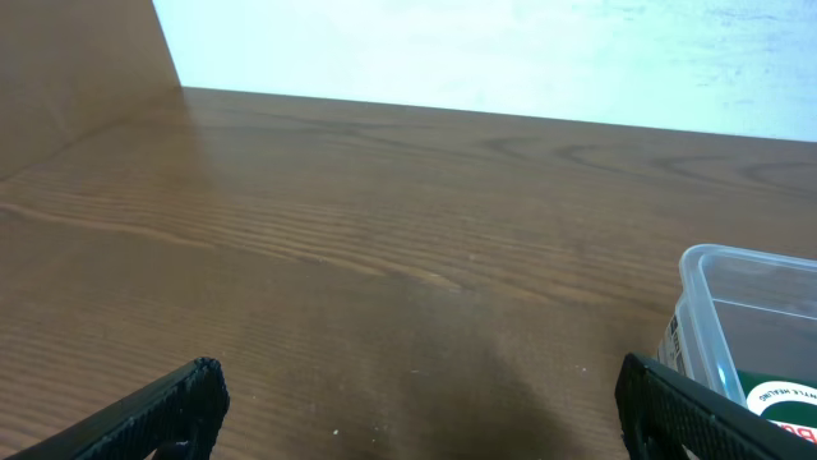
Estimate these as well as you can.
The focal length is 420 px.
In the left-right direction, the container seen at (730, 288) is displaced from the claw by 17.4 cm right.
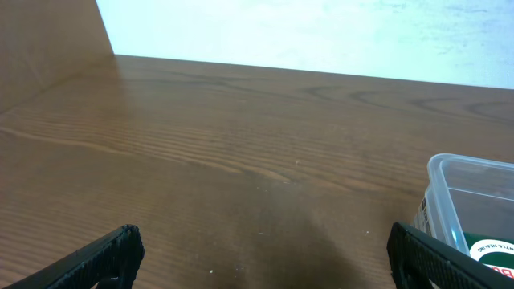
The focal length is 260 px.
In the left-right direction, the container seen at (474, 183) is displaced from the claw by 18.5 cm right.
